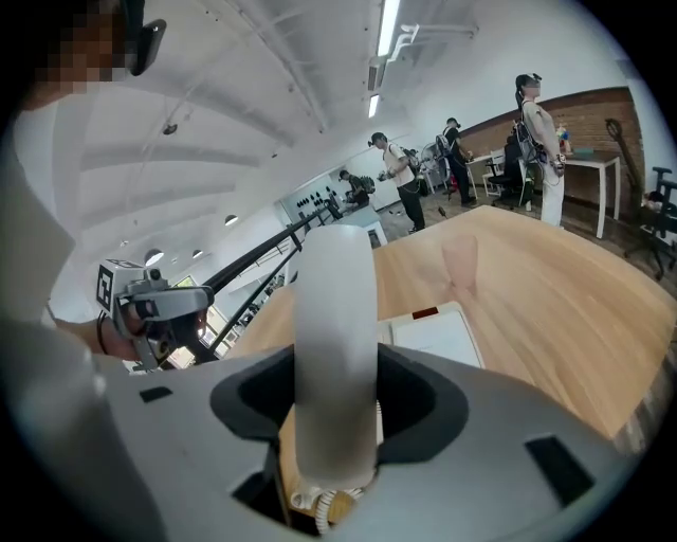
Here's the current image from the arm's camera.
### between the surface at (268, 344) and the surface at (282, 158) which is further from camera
surface at (282, 158)

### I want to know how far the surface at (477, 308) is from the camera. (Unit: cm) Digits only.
24.3

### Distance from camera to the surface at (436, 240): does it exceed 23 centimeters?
Yes.

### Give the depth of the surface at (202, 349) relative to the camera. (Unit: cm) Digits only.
50.9

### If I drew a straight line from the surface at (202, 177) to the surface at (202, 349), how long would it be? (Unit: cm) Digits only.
531.5

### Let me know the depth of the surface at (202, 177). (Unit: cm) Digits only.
340.7

